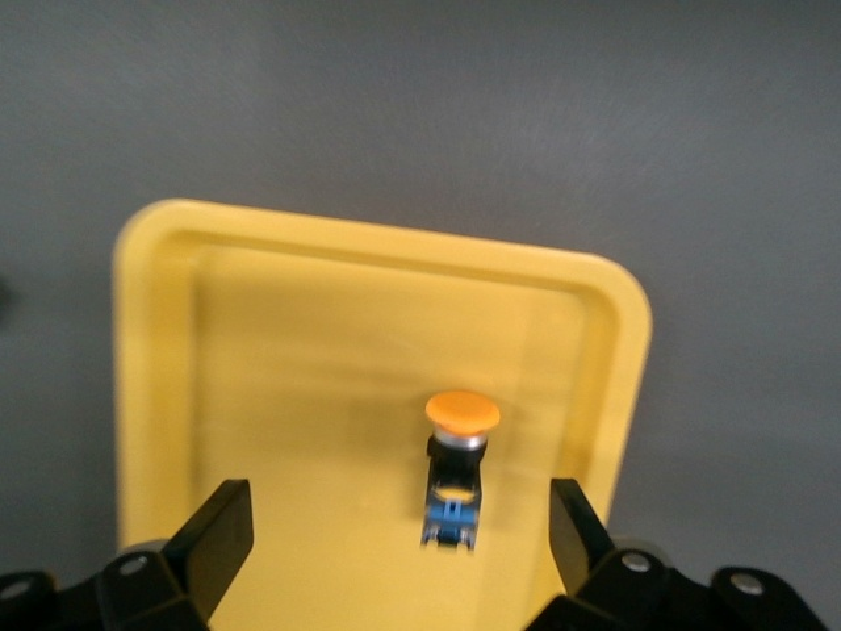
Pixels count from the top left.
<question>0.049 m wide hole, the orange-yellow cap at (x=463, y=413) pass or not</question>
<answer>yes</answer>
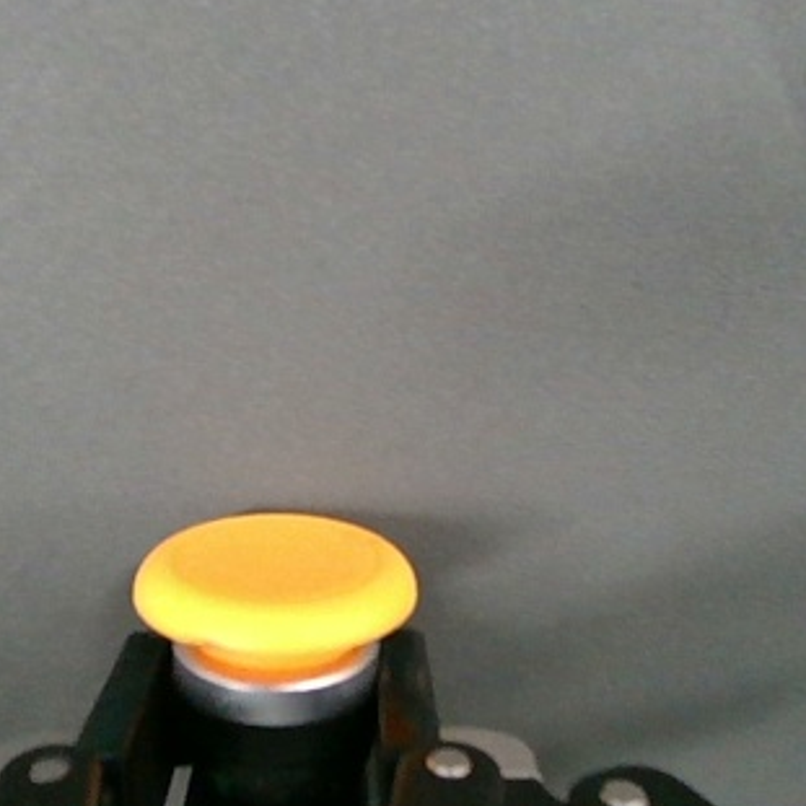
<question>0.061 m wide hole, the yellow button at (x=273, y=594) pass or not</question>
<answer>yes</answer>
